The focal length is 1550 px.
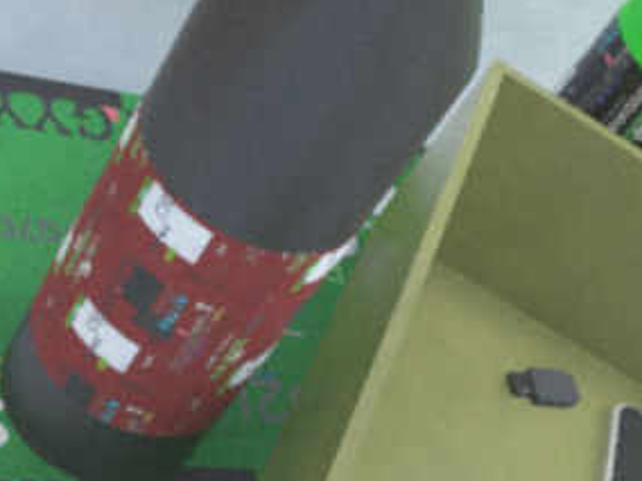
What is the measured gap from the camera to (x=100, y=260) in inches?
21.55

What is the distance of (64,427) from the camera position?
1.953 ft

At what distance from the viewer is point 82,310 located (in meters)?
0.562

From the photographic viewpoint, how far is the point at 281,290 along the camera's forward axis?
21.03 inches
